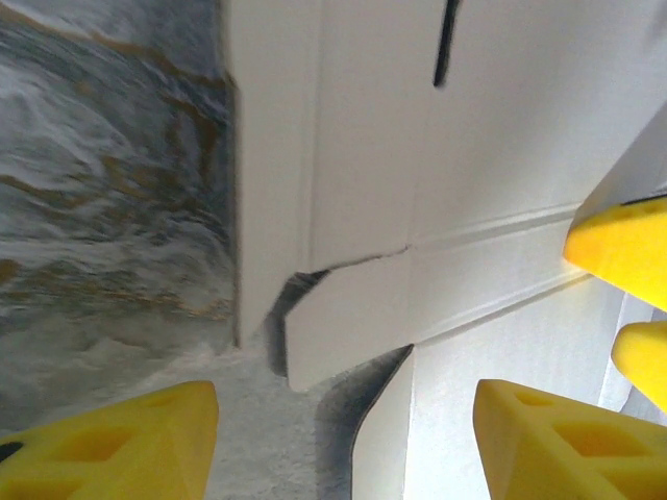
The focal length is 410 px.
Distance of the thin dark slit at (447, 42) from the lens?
Somewhere near 12.8 cm.
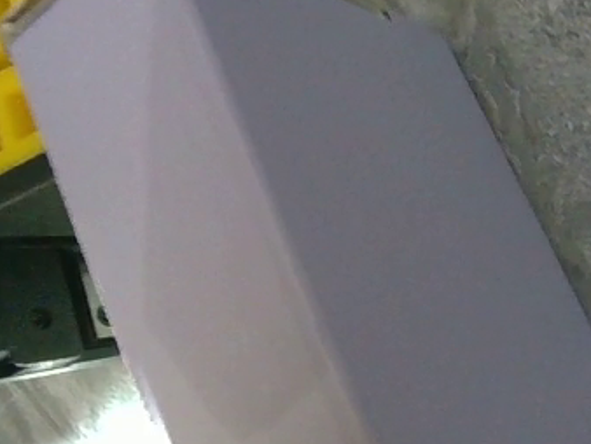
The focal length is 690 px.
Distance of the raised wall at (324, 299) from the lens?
Somewhere near 11.0 cm.
